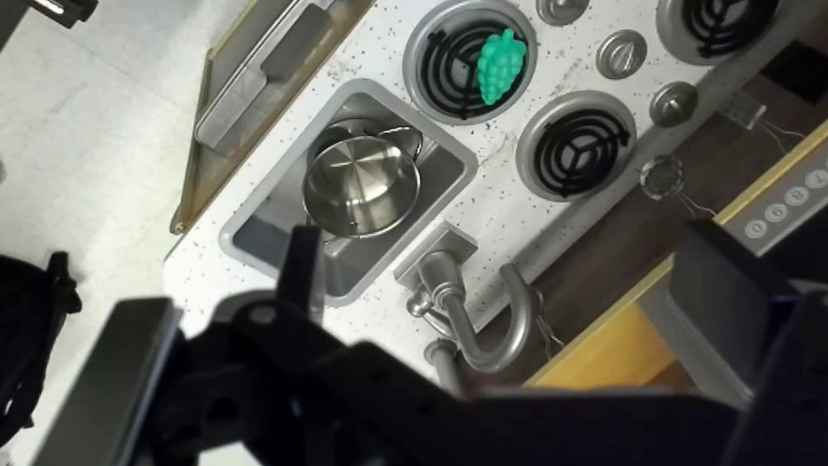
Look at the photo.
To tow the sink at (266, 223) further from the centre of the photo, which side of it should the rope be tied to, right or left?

Left

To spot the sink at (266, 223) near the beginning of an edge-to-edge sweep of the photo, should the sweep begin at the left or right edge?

Left

